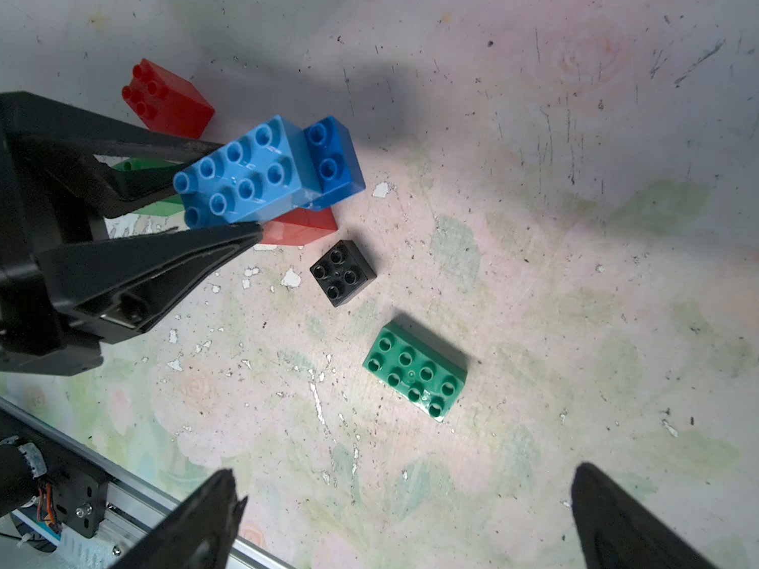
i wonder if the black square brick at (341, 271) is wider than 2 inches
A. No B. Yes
A
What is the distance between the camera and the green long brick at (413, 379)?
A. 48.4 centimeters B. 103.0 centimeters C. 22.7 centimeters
C
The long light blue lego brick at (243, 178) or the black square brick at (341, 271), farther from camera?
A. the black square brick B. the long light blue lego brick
A
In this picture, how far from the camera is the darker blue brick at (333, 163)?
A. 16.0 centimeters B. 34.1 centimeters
A
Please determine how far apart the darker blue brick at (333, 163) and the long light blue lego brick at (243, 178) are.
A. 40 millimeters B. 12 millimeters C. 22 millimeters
A
